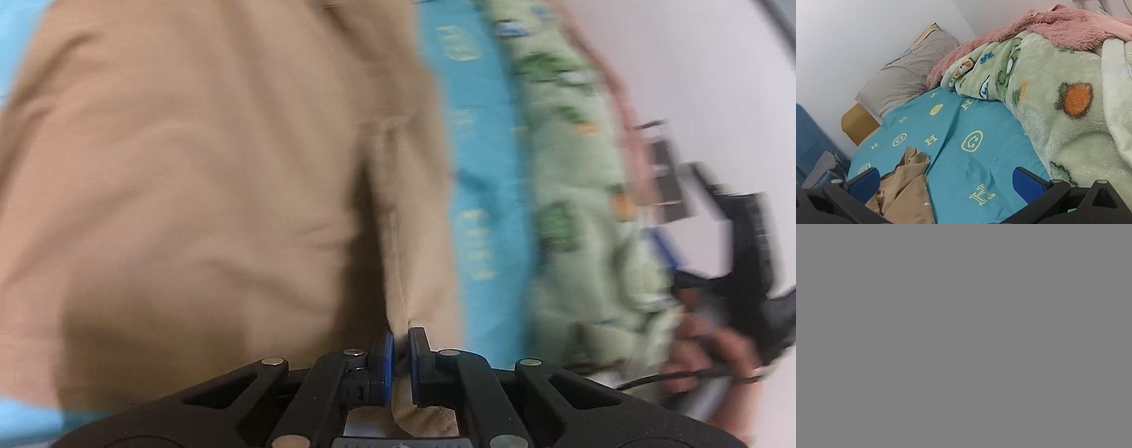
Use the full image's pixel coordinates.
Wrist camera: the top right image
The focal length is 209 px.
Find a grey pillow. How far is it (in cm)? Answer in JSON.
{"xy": [909, 75], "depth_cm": 114.9}
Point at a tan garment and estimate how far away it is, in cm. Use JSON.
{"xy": [904, 187], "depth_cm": 51.3}
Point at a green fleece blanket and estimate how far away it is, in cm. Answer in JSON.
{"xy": [1083, 120], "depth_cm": 21.0}
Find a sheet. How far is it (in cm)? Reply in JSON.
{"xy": [971, 167], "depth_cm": 48.6}
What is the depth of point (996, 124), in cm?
54.6
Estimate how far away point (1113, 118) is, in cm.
15.7
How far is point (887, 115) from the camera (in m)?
1.06
